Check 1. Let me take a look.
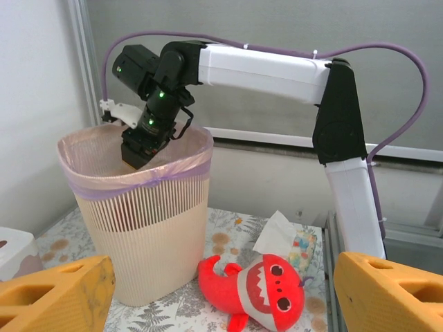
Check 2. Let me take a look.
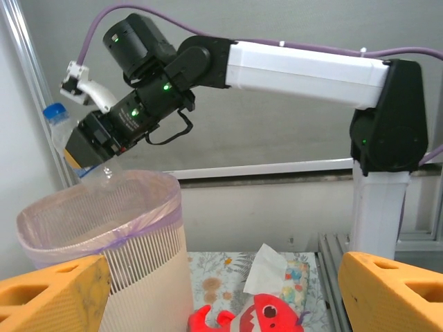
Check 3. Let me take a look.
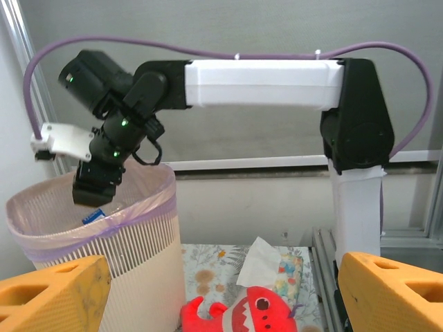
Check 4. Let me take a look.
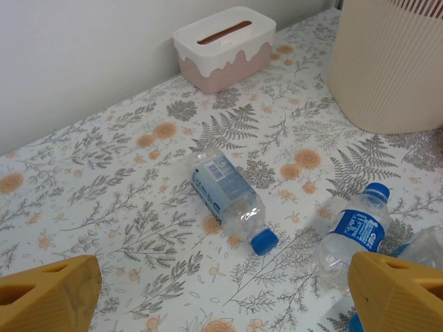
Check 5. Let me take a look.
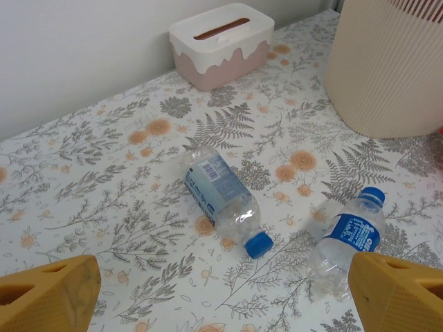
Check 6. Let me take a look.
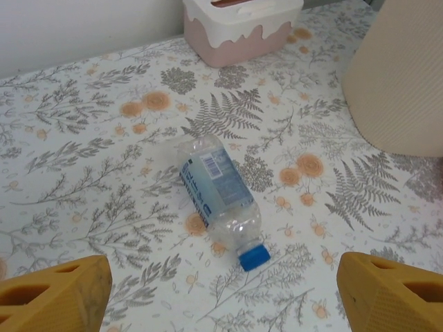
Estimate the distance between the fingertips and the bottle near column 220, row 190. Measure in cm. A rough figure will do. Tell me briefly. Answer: Close to 21 cm.
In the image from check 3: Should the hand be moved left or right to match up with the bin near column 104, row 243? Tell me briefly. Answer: Looks like left.
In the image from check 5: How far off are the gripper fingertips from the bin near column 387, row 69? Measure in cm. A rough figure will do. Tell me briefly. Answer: 39 cm from the fingertips.
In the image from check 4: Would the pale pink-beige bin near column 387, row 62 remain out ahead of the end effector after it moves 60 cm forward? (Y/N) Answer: N.
